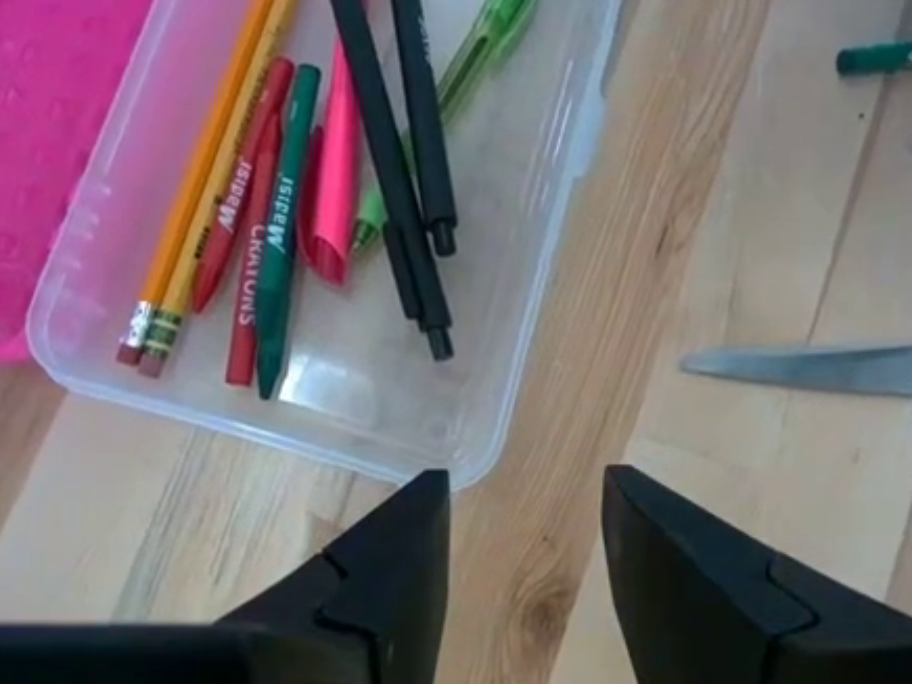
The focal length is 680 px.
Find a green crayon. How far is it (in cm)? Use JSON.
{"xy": [283, 218], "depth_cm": 20.5}
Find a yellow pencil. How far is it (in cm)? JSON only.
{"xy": [197, 176], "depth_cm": 21.6}
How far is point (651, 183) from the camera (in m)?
0.226
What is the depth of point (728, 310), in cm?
21.8
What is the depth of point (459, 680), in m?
0.201
